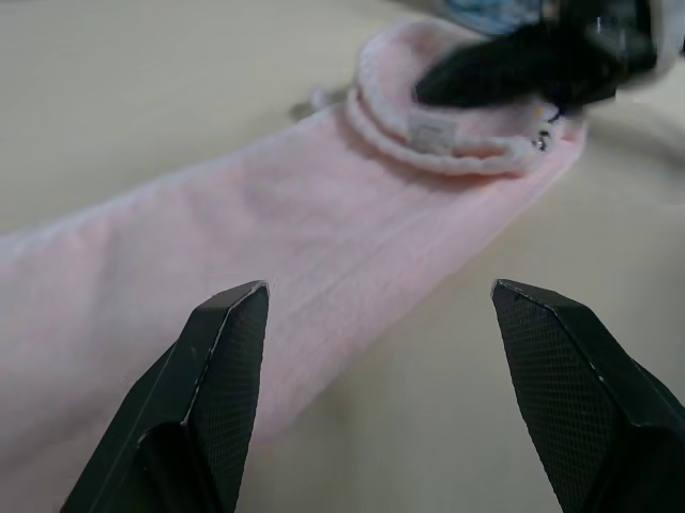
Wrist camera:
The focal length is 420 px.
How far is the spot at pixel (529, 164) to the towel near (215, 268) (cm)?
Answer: 15.3
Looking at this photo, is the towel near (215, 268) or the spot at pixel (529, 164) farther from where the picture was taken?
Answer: spot at pixel (529, 164)
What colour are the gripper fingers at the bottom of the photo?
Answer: Black
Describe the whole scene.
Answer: A soft pink cloth with a pale edge lies across a plain light surface, with its far end curled over on itself. A dark gripper reaches in from the upper right over the curled end, and two black gripper fingers show at the bottom of the view. Part of something blue is visible at the top edge.
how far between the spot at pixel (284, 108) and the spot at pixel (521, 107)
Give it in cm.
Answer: 13.4
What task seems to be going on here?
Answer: Rolling or folding a cloth
